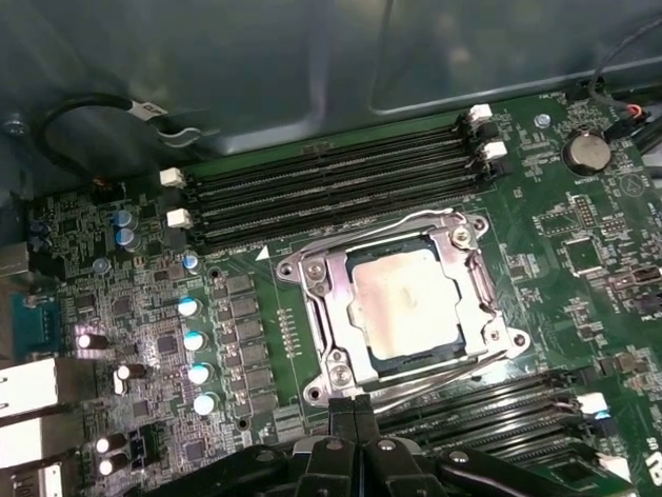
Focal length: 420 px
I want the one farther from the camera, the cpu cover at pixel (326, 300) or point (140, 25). the cpu cover at pixel (326, 300)
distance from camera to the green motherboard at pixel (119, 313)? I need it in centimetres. approximately 18 centimetres
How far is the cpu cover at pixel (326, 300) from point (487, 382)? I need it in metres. approximately 0.08 metres
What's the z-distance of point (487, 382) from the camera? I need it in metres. approximately 0.18 metres
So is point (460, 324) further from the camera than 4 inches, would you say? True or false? true
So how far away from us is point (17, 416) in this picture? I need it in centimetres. approximately 15 centimetres
